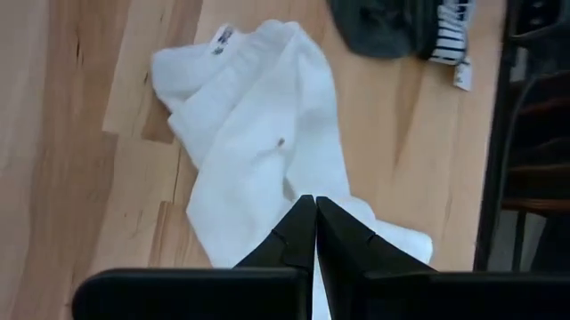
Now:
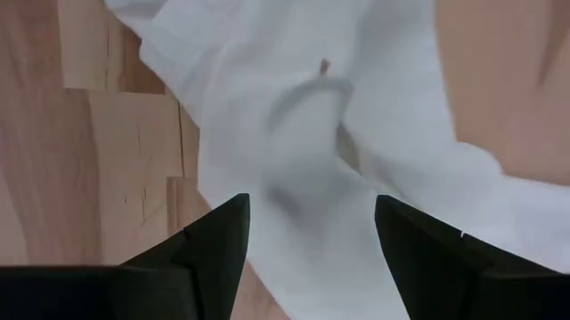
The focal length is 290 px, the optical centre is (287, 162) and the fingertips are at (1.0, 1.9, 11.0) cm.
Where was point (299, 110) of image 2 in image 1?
[260, 166]
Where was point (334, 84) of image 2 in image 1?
[284, 153]
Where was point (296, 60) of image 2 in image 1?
[262, 136]
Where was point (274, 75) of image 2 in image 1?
[248, 143]
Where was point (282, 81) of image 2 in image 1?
[255, 147]
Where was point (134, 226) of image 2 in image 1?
[127, 236]
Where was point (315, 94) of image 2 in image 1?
[273, 158]
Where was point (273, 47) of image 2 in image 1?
[250, 127]
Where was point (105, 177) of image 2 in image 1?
[114, 196]
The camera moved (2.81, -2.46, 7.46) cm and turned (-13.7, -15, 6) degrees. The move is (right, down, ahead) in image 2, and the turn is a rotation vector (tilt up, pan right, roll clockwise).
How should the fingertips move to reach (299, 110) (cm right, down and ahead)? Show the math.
Match in image 1: (260, 166)
Lens distortion: small
With the camera's turn undone = (260, 166) rotated by (13.7, 15, -6) degrees = (334, 94)
Parallax in x = 334 - 299 = 35 px
Pixels from centre = 334 - 287 = 47 px
Depth = (focal length × move right - pixels from centre × move ahead) / parallax = (290 × 2.81 - 47 × 7.46) / 35 = (814.9 - 350.62) / 35 = 464.28 / 35 = 13.3 cm
Right of the camera = (x - centre x) × depth / focal length = (299 - 287) × 13.3 / 290 = 0.6 cm
Down from the camera = (y - centre y) × depth / focal length = (110 - 162) × 13.3 / 290 = -2.4 cm
From the fingertips = (right, down, depth) - fingertips = (0.6, -2.4, 13.3) - (1.0, 1.9, 11.0) = (-0.4, -4.3, 2.3) cm
Between the fingers? no
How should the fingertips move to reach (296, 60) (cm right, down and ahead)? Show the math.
Match in image 1: (262, 136)
Lens distortion: small
With the camera's turn undone = (262, 136) rotated by (13.7, 15, -6) degrees = (333, 61)
Parallax in x = 333 - 296 = 37 px
Pixels from centre = 333 - 287 = 46 px
Depth = (focal length × move right - pixels from centre × move ahead) / parallax = (290 × 2.81 - 46 × 7.46) / 37 = (814.9 - 343.16) / 37 = 471.74 / 37 = 12.7 cm
Right of the camera = (x - centre x) × depth / focal length = (296 - 287) × 12.7 / 290 = 0.4 cm
Down from the camera = (y - centre y) × depth / focal length = (60 - 162) × 12.7 / 290 = -4.5 cm
From the fingertips = (right, down, depth) - fingertips = (0.4, -4.5, 12.7) - (1.0, 1.9, 11.0) = (-0.6, -6.4, 1.7) cm
Between the fingers? no
